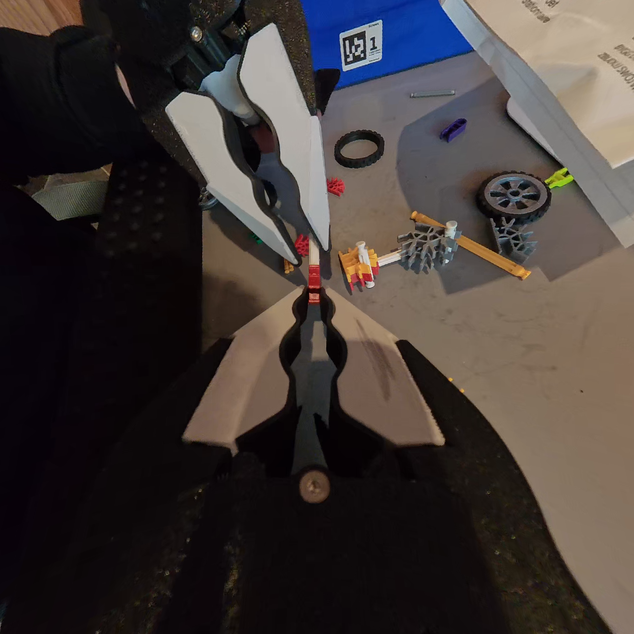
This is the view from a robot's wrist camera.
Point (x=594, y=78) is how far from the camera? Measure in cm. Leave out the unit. 7.5
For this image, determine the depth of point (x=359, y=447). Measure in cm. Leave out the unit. 7.1
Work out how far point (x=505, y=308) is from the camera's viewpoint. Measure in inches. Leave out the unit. 6.4
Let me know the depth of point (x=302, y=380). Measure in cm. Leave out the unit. 16.9
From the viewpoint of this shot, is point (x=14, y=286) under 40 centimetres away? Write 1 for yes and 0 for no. 1
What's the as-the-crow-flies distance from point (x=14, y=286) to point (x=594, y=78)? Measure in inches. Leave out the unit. 12.1
